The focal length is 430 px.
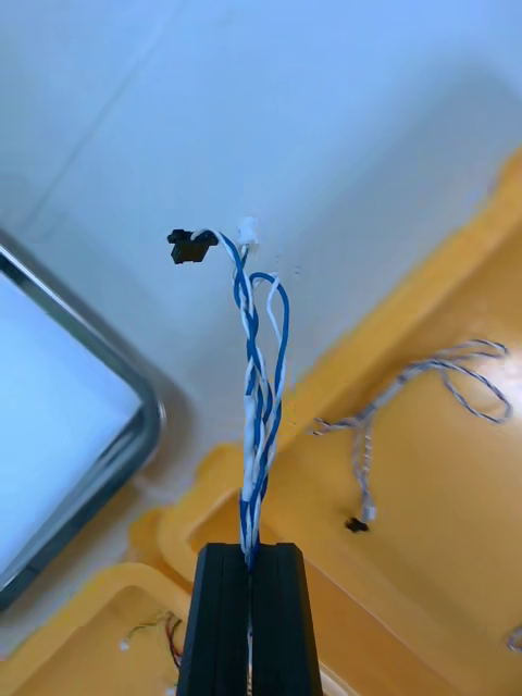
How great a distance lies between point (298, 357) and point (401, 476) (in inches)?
3.94

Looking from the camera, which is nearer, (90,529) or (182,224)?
(182,224)

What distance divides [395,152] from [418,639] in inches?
12.46

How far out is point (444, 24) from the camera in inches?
8.51

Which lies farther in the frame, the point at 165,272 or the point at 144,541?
the point at 144,541

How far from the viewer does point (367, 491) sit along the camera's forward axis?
271mm

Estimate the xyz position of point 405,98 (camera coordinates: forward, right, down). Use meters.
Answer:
(0.225, 0.081, -0.132)

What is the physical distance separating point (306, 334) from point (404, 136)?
12.0cm

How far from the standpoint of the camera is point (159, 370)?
26.9 centimetres

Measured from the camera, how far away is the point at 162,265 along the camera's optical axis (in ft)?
0.84

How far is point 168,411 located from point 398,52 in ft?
0.79

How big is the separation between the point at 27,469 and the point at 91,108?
232mm

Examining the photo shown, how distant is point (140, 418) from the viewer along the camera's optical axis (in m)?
0.26

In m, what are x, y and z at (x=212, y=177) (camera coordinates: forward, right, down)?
(0.242, -0.022, -0.096)

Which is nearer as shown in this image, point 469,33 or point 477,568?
point 469,33

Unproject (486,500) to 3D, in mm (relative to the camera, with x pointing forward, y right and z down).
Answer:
(267, 147, 96)

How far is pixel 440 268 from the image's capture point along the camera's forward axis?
193mm

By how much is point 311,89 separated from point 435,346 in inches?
6.21

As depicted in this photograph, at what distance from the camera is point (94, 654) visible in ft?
1.05

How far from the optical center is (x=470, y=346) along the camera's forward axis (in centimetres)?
24.7

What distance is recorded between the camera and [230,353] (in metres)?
0.26
